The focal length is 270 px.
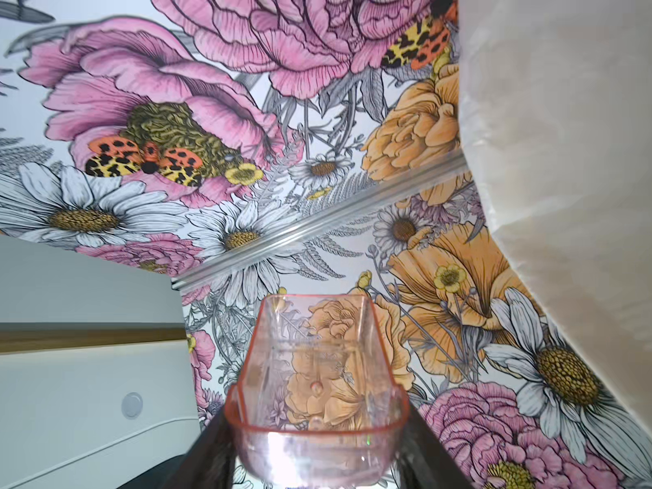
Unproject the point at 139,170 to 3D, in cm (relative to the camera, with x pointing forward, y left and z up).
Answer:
(40.4, 28.1, 10.3)

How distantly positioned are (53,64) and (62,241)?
0.36m

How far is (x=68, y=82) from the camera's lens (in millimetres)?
275

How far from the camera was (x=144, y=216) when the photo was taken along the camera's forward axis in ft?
1.64

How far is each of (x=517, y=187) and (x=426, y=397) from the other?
19.97 inches

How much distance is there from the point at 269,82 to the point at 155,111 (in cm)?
14.3

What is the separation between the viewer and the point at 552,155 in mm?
166

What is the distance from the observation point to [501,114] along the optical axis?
160mm

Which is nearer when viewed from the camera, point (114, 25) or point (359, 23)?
point (114, 25)

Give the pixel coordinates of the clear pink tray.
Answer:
(313, 380)

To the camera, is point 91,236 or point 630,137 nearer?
point 630,137

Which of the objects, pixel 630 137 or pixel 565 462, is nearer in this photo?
pixel 630 137

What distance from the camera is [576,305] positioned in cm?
15.5

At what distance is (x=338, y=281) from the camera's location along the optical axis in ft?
2.17

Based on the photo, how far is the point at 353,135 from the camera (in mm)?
479

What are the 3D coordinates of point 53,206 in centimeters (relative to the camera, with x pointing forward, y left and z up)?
(41.1, 42.6, 5.5)

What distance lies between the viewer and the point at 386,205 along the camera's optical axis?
672 mm

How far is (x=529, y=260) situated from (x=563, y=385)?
0.51 metres
